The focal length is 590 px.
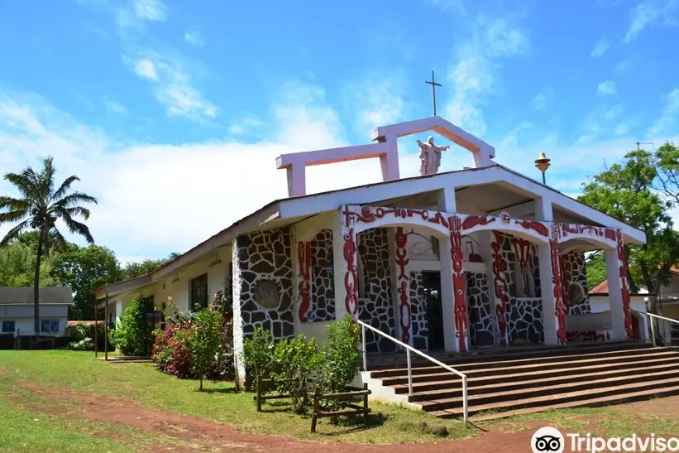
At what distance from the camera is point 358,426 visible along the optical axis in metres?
8.23

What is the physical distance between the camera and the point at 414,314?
48.4ft

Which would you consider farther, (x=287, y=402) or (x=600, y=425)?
(x=287, y=402)

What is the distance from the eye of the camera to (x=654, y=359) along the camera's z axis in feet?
43.6

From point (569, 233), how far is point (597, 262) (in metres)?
34.5

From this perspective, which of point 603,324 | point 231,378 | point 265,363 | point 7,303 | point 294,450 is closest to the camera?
point 294,450

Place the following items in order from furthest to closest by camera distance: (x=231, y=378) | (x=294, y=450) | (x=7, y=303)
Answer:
1. (x=7, y=303)
2. (x=231, y=378)
3. (x=294, y=450)

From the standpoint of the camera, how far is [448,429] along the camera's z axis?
794 cm

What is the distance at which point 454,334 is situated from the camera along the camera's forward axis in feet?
40.5

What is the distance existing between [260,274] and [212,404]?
3.17 m

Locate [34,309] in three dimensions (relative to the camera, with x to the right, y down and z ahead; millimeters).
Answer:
(-16703, 4530, 32272)

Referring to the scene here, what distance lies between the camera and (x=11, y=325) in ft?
108

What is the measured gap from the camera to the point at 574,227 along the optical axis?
15031 millimetres

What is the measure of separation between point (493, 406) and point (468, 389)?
70 cm

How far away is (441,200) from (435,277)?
3.14 m

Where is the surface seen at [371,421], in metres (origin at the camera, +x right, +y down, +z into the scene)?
(0.46, 2.80, 8.40)

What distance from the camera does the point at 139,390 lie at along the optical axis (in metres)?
11.6

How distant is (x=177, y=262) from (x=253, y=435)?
26.5ft

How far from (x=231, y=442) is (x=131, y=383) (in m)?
6.11

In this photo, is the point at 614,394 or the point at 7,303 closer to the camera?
the point at 614,394

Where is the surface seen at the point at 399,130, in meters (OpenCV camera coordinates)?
(1.47, -2.34, 14.34)

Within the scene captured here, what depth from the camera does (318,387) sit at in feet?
27.7

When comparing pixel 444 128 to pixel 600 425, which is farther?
pixel 444 128
